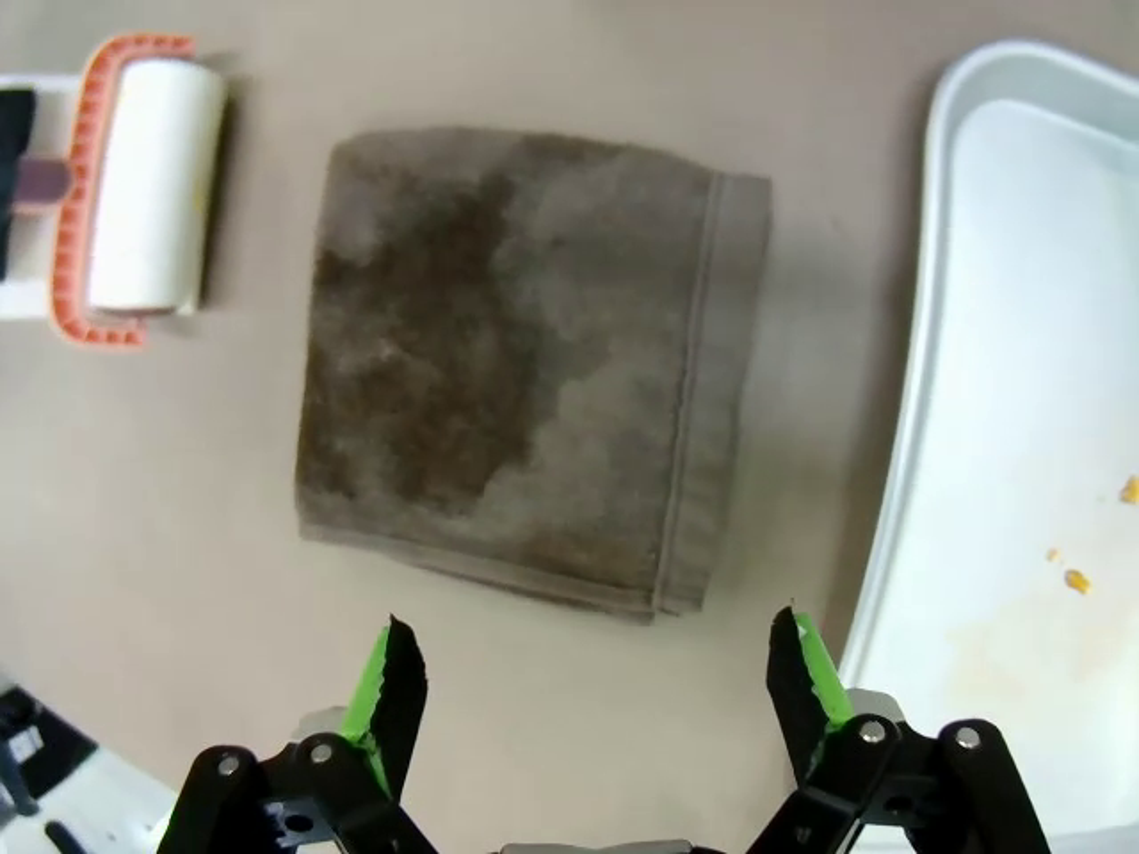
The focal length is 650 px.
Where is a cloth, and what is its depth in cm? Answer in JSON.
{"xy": [518, 356], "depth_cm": 22.7}
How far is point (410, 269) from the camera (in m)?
0.23
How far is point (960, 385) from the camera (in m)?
0.20
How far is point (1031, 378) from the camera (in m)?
0.19
